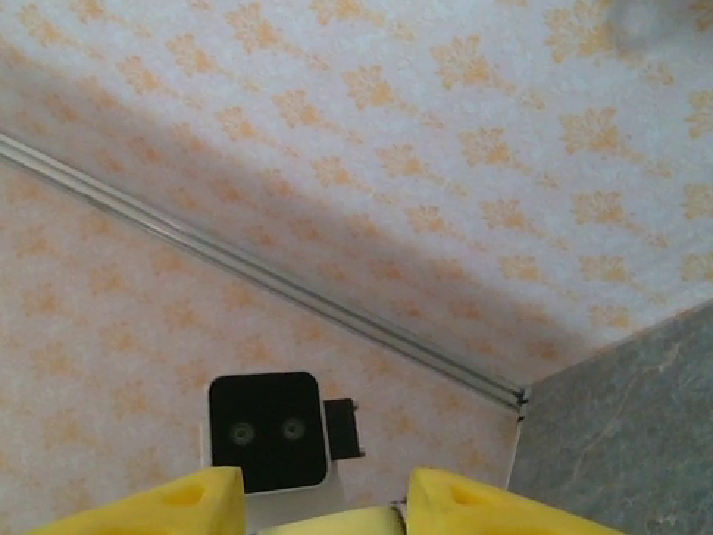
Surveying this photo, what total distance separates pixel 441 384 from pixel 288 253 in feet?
1.06

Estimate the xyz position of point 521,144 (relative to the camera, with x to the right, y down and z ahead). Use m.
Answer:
(0.150, -0.112, 0.535)

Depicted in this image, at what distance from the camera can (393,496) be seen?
0.83 metres

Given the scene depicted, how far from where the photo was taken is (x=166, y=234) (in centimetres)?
87.7

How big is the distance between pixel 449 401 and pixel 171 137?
0.57m

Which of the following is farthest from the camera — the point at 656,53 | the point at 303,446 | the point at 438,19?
the point at 438,19

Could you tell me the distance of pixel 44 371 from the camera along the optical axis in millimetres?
765

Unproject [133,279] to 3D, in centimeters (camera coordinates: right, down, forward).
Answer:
(-33.8, 1.9, 85.2)

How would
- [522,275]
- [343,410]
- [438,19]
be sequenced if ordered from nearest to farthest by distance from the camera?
[343,410]
[438,19]
[522,275]

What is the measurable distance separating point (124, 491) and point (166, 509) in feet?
2.51

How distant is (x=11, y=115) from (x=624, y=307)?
86.7 cm

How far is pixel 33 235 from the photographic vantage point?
835 millimetres

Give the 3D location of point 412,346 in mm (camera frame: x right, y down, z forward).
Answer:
(88, 125, 916)

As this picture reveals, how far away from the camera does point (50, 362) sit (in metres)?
0.77

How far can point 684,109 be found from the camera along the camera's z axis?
450mm

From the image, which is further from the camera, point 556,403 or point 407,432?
point 407,432

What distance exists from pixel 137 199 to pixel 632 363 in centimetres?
72.5

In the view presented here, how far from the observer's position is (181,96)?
64.8 centimetres

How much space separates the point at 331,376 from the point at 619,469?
16.48 inches

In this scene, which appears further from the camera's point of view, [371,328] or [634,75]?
[371,328]

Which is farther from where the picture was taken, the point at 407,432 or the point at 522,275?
the point at 407,432

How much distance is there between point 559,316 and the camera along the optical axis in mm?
734

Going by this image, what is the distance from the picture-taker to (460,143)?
1.832ft
